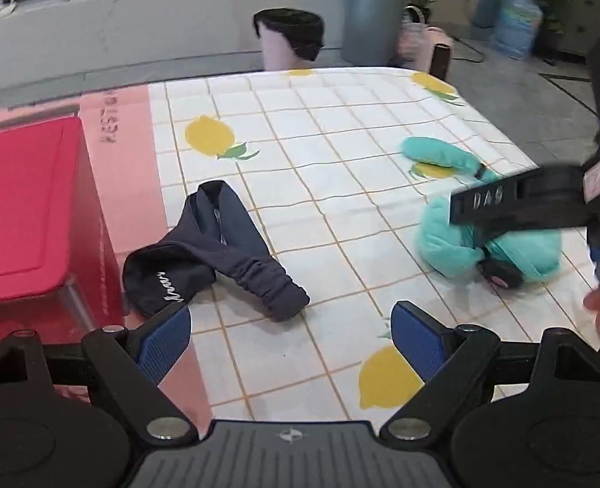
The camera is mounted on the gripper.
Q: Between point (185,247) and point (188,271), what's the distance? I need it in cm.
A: 1.6 centimeters
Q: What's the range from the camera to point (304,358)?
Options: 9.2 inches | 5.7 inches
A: 9.2 inches
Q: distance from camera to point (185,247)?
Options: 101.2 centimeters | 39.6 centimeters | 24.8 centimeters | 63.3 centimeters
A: 24.8 centimeters
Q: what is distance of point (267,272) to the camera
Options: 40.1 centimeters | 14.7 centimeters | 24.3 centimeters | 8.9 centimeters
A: 24.3 centimeters
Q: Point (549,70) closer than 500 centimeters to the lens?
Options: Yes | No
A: Yes
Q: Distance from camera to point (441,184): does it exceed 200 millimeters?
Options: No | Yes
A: Yes
